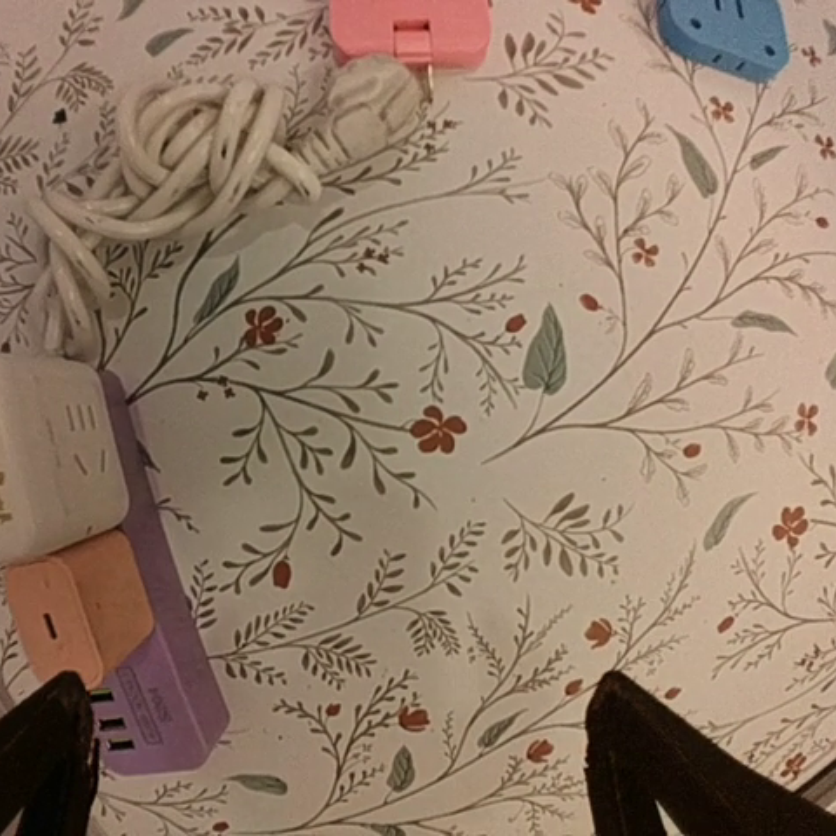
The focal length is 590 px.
When the white cube socket is spotted after the purple power strip during a straight side-to-side glance across the photo, toward which side, left or right, is the glance moving?
left

If I crop the image to keep only what lies right of the gripper, will the purple power strip still be in the crop?
no

Sweeping your eyes across from the right edge, would the white cube socket be seen after or before the midpoint?
after

